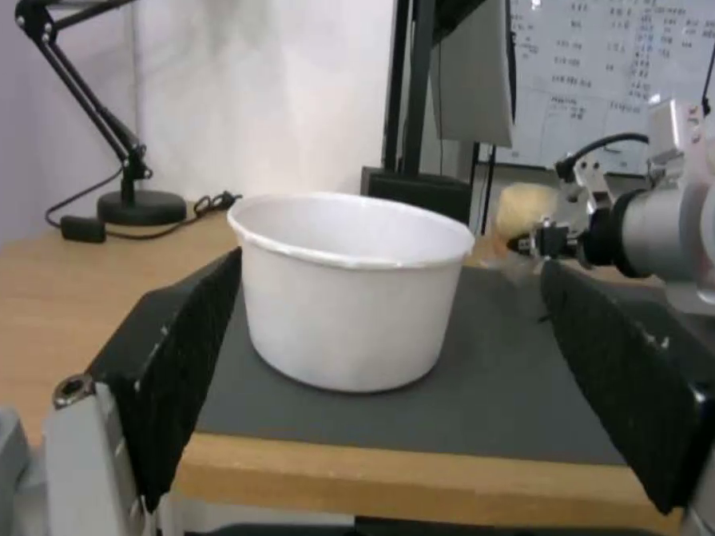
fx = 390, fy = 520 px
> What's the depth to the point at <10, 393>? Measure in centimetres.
27.2 cm
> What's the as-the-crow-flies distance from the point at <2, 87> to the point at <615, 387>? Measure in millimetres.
1040 mm
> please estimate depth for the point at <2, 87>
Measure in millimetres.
752 mm
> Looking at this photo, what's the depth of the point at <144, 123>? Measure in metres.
0.822 m
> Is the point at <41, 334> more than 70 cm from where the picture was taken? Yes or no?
No
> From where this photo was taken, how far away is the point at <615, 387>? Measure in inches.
3.7 in
